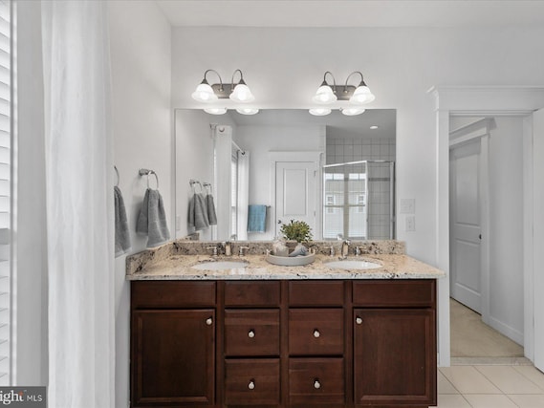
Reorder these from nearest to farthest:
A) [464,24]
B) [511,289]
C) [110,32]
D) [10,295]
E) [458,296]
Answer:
1. [10,295]
2. [110,32]
3. [464,24]
4. [511,289]
5. [458,296]

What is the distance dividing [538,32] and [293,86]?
1.89 metres

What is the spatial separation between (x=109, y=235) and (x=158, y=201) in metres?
0.72

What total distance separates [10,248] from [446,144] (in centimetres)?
256

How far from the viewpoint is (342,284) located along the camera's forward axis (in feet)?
5.82

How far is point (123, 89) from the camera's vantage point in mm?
1763

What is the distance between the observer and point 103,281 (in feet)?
4.01

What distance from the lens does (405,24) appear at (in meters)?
2.33

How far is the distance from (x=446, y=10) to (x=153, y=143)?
2.23 meters

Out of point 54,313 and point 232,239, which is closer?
point 54,313

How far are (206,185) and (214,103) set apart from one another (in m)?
0.63

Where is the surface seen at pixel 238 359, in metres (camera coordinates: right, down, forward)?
(-0.19, 0.87, 1.79)

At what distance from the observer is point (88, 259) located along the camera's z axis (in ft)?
3.73

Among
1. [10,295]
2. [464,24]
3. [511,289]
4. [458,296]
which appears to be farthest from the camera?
[458,296]

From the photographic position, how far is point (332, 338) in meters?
1.77

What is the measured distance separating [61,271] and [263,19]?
2.10 meters

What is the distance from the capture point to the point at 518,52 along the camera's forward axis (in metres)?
2.32

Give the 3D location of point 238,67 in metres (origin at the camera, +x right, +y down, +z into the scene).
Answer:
(-0.25, -1.04, 2.43)

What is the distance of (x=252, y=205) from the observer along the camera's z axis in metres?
2.43

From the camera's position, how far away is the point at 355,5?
2.13 metres

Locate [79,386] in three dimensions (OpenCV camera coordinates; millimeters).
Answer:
(-649, 619, 1102)

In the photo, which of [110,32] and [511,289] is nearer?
[110,32]

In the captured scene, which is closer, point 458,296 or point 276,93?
point 276,93
